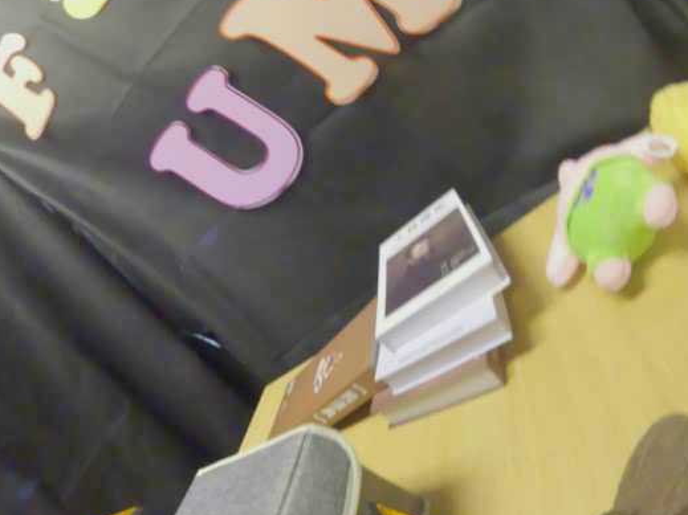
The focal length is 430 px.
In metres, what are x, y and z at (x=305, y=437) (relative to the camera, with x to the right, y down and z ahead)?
(-0.027, 0.159, 0.310)

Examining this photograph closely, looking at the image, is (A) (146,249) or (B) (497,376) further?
(A) (146,249)

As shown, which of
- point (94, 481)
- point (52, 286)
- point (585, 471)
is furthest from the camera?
point (52, 286)

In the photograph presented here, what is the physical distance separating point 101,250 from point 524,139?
1.061m

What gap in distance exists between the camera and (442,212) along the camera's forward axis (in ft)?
2.274

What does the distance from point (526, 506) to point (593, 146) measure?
708 millimetres

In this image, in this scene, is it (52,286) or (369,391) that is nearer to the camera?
(369,391)

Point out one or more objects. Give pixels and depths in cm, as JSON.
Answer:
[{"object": "brown book", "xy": [329, 383], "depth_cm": 60.5}, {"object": "wooden table", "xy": [594, 409], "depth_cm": 32.5}]

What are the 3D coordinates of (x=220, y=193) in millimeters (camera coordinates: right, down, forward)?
(-274, -175, 968)

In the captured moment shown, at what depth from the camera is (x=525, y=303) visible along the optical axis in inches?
20.81

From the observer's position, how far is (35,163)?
1.007 m

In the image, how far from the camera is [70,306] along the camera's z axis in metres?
0.943

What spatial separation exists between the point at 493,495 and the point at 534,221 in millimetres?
492

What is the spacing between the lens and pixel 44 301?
2.917ft

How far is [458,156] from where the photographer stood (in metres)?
0.802

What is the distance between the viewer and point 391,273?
0.650 metres

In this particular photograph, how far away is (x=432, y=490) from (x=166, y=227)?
93.4cm

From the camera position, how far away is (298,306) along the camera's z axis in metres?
1.070
